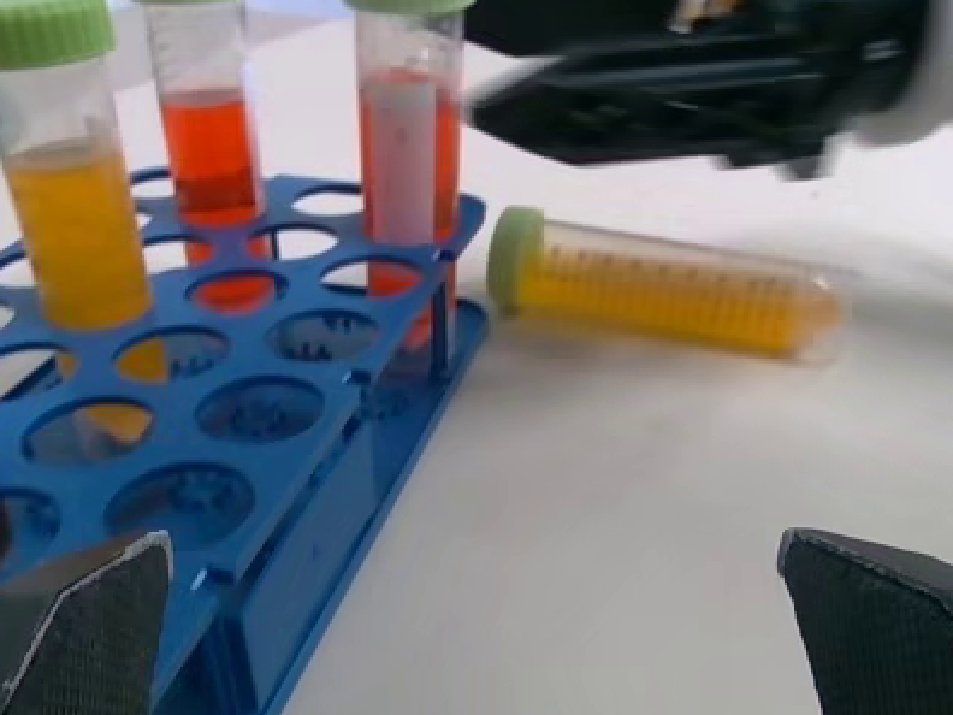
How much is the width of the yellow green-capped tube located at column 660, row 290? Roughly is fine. Maybe 3 centimetres.
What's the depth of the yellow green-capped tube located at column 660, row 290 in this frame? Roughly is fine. Approximately 31 centimetres.
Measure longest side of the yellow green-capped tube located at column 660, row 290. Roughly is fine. Approximately 11 centimetres.
